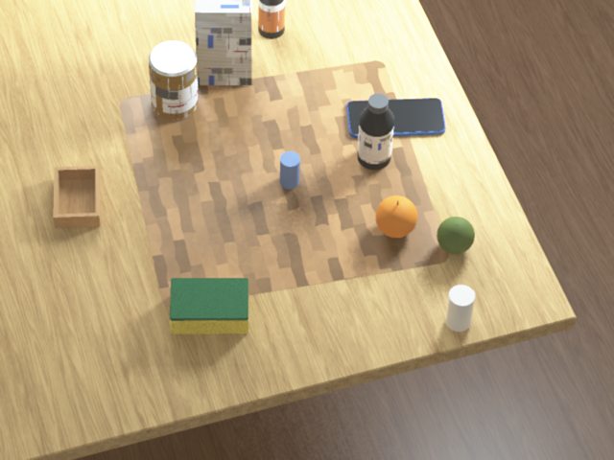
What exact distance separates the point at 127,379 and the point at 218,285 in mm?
191

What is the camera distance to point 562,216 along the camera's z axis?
376.0cm

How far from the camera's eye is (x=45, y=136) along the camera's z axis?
3061 millimetres

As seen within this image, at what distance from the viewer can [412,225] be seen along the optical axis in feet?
9.591

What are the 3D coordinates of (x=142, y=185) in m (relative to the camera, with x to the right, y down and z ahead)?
(-0.252, -0.068, 3.004)

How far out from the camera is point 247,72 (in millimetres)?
3109

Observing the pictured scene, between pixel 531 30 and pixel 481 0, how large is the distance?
0.429ft

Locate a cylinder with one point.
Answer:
(290, 170)

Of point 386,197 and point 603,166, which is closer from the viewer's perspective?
point 386,197

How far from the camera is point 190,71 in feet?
9.881

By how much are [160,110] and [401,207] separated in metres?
0.430

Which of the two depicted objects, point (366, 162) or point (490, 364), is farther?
point (490, 364)

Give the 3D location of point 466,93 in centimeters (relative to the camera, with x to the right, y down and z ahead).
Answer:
(32.1, -27.5, 394.8)

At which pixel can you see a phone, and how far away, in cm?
(405, 115), 309.3 cm

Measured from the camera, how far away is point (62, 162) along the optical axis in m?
3.029

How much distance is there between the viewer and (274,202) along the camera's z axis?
2989mm

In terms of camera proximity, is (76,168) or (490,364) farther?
(490,364)

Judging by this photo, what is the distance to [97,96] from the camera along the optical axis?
3.114 metres

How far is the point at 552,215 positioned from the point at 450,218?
888mm
